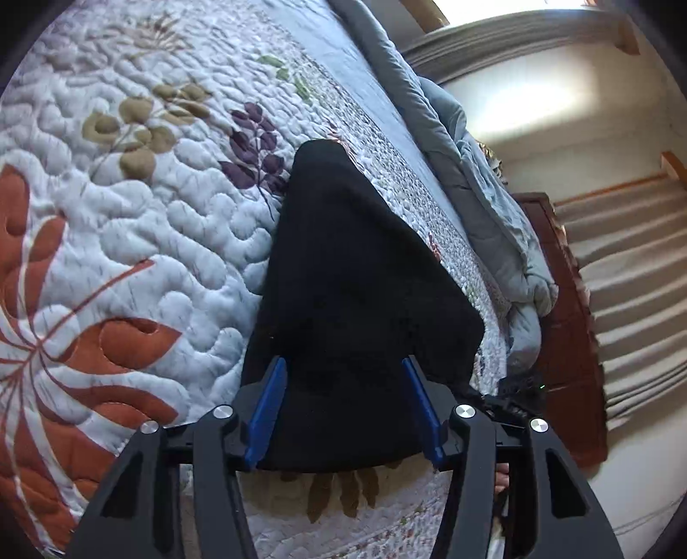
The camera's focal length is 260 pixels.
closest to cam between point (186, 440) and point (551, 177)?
Point (186, 440) sits closer.
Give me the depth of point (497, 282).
Looks like 83.9 centimetres.
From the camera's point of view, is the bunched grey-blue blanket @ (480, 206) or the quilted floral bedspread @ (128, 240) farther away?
the bunched grey-blue blanket
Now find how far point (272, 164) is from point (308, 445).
Straight line: 17.7 centimetres.
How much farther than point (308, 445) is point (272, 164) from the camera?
Close to 5.0 centimetres.
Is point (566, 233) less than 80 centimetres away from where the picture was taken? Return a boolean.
false
